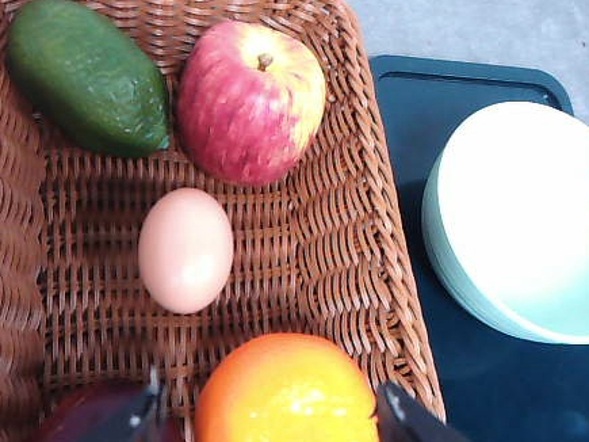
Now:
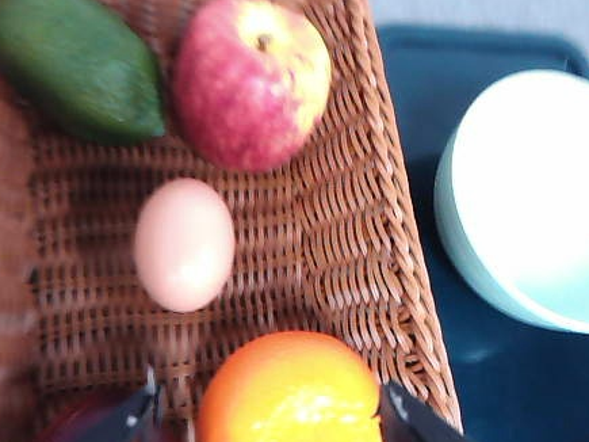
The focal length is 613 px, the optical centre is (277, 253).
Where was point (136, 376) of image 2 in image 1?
[136, 374]
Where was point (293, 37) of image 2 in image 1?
[291, 59]
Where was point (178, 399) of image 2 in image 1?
[176, 398]
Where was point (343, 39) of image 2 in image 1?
[337, 64]
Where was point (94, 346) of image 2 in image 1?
[97, 345]
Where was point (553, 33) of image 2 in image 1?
[534, 69]
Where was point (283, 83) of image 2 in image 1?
[281, 100]
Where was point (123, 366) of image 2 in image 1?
[125, 365]
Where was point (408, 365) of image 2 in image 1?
[396, 368]
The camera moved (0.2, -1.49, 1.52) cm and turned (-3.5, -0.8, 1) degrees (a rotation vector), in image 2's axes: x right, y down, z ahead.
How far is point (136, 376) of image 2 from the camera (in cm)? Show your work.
In image 1: (136, 374)
Lens distortion: small
With the camera's turn undone = (136, 374) rotated by (3.5, 0.8, -1) degrees = (148, 338)
Shift in y = 338 − 376 = -38 px
Pixels from centre = 338 − 253 = 85 px
Depth = (focal length × move down − pixels from centre × move ahead) / shift = (613 × (-1.49) − 85 × 1.52) / (-38) = (-913.37 − 129.2) / (-38) = -1042.57 / (-38) = 27.4 cm
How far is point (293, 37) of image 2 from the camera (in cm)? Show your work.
In image 1: (291, 59)
Lens distortion: small
With the camera's turn undone = (291, 59) rotated by (3.5, 0.8, -1) degrees = (296, 17)
Shift in y = 17 − 37 = -20 px
Pixels from centre = 17 − 253 = -236 px
Depth = (focal length × move down − pixels from centre × move ahead) / shift = (613 × (-1.49) − (-236) × 1.52) / (-20) = (-913.37 − (-358.72)) / (-20) = -554.65 / (-20) = 27.7 cm
